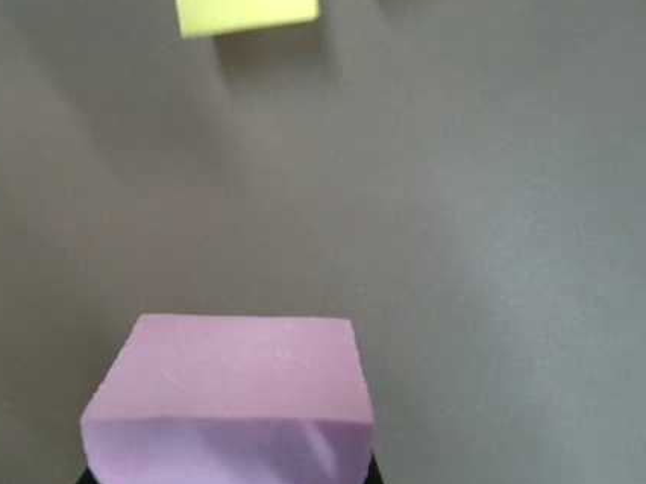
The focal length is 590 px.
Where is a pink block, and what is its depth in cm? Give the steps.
Position in the image: (228, 427)
Opposite edges: (91, 469), (366, 469)
Apparent span = 366 - 91 = 275 px
Real span: about 5.9 cm
Depth = focal length * real span / apparent span = 590 * 5.9 / 275 = 12.7 cm
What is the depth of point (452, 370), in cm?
37.5
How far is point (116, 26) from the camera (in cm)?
31.8
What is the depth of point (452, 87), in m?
0.31
